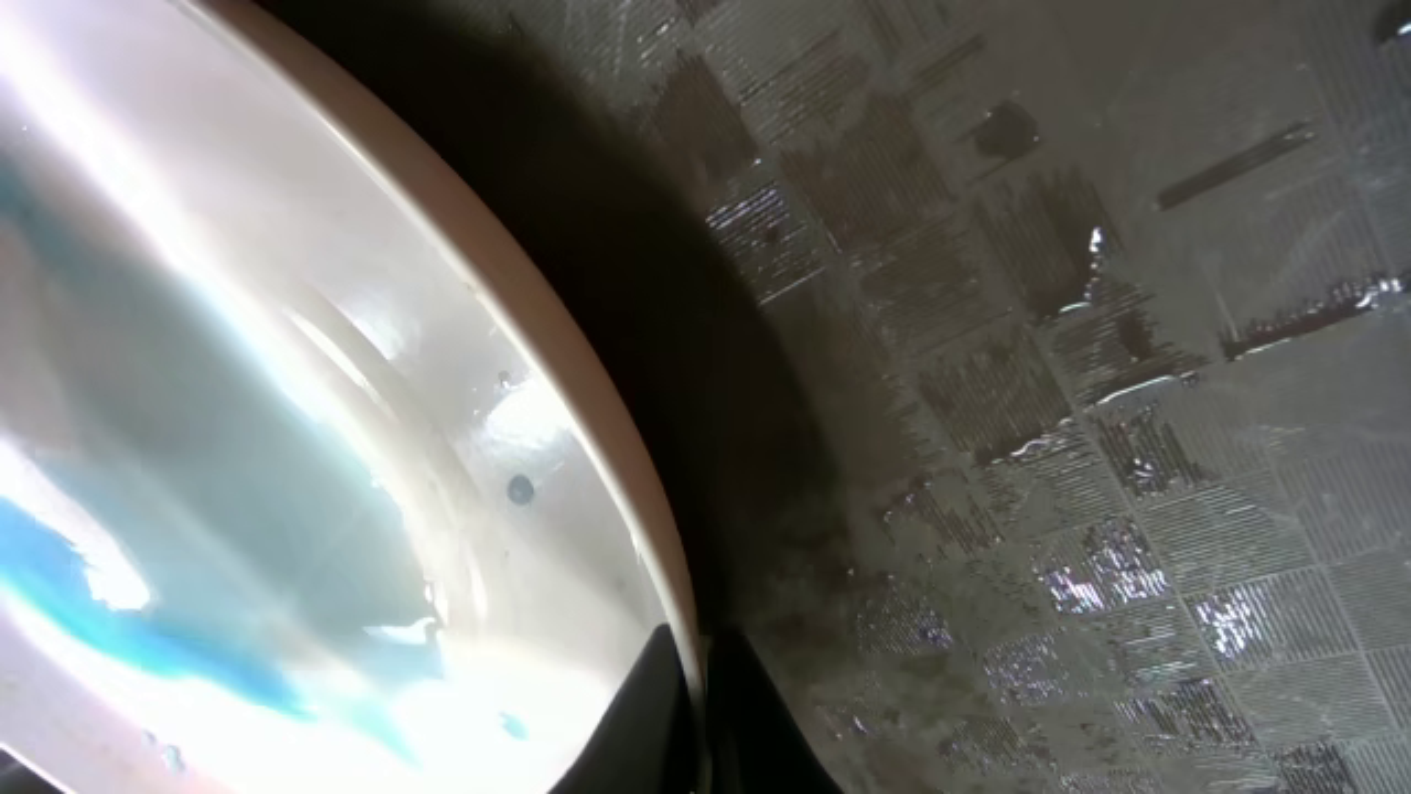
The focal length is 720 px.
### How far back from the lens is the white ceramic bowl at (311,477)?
about 10.2 cm

